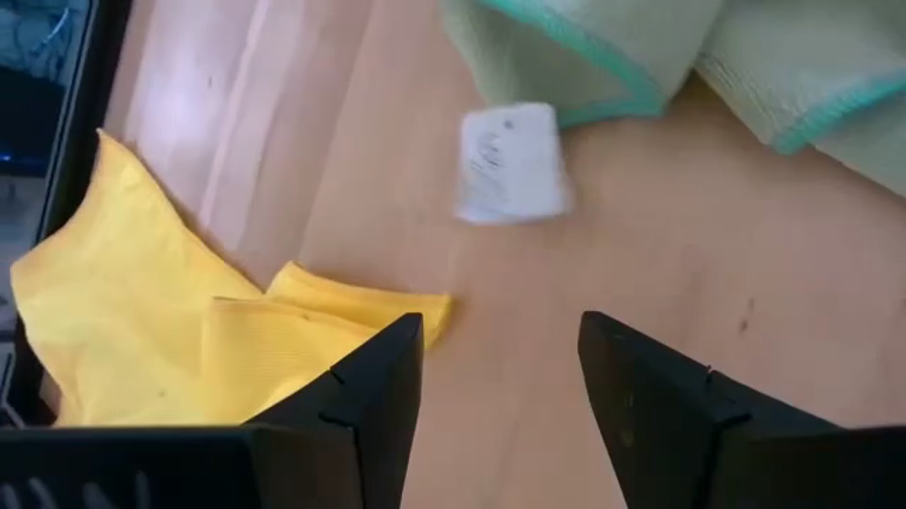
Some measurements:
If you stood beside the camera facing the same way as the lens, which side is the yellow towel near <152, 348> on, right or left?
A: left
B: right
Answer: A
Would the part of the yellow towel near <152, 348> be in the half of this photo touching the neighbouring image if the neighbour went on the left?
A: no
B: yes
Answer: B
